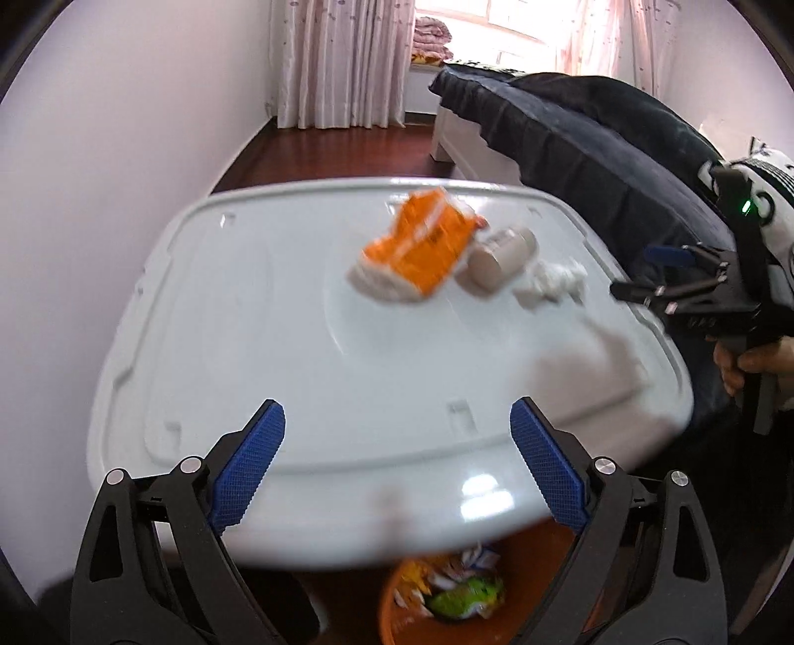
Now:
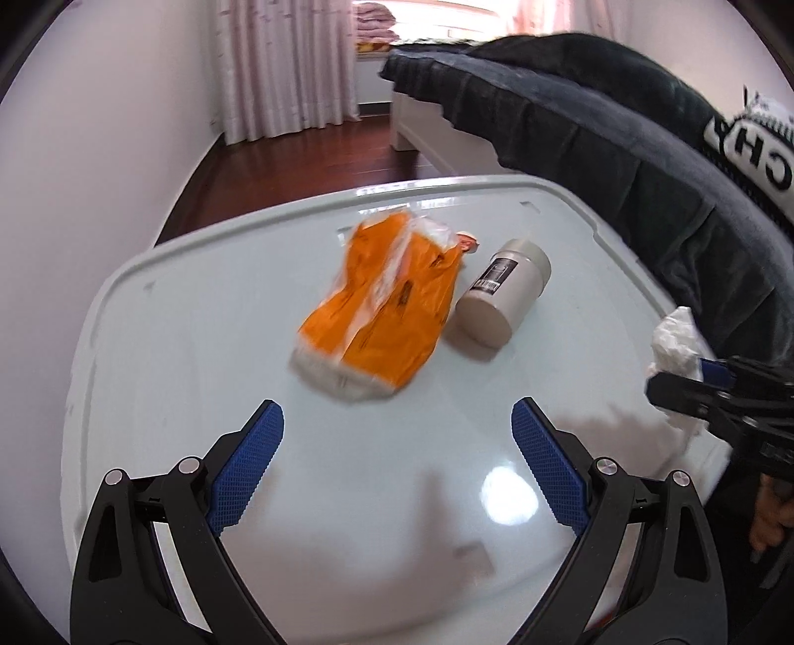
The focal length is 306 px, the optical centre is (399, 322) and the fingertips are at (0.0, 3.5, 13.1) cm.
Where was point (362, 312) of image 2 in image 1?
[407, 243]
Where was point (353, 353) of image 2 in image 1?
[399, 264]
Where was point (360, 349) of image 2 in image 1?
[404, 262]
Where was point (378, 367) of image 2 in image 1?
[413, 277]
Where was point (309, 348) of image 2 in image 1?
[366, 261]
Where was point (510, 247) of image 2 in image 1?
[511, 228]
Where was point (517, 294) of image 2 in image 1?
[510, 255]
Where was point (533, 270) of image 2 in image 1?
[524, 244]
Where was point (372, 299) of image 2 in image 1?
[415, 236]
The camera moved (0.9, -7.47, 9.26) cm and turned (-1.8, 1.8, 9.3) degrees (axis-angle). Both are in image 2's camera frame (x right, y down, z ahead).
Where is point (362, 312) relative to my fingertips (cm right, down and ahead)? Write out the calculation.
Same point in image 1: (407, 243)
Lens distortion: small
With the camera's turn undone = (407, 243) rotated by (1.8, -1.8, -9.3) degrees = (384, 233)
Shift in y = 233 − 312 = -79 px
Pixels from centre = 233 − 322 = -89 px
Depth = (focal length × move down − pixels from centre × move ahead) / shift = (306 × (-7.47) − (-89) × 9.26) / (-79) = (-2285.82 − (-824.14)) / (-79) = -1461.68 / (-79) = 18.5 cm
Right of the camera = (x − centre x) × depth / focal length = (362 − 399) × 18.5 / 306 = -2.2 cm
Down from the camera = (y − centre y) × depth / focal length = (312 − 322) × 18.5 / 306 = -0.6 cm
From the fingertips = (right, down, depth) − fingertips = (-2.2, -0.6, 18.5) − (0.0, 3.5, 13.1) = (-2.2, -4.1, 5.4) cm
Between the fingers? no
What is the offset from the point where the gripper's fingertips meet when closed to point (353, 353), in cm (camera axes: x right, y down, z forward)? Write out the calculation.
Same point in image 1: (399, 264)
Lens distortion: small
With the camera's turn undone = (399, 264) rotated by (1.8, -1.8, -9.3) degrees = (379, 256)
Shift in y = 256 − 353 = -97 px
Pixels from centre = 256 − 322 = -66 px
Depth = (focal length × move down − pixels from centre × move ahead) / shift = (306 × (-7.47) − (-66) × 9.26) / (-97) = (-2285.82 − (-611.16)) / (-97) = -1674.66 / (-97) = 17.3 cm
Right of the camera = (x − centre x) × depth / focal length = (353 − 399) × 17.3 / 306 = -2.6 cm
Down from the camera = (y − centre y) × depth / focal length = (353 − 322) × 17.3 / 306 = 1.8 cm
From the fingertips = (right, down, depth) − fingertips = (-2.6, 1.8, 17.3) − (0.0, 3.5, 13.1) = (-2.6, -1.7, 4.2) cm
Between the fingers? no
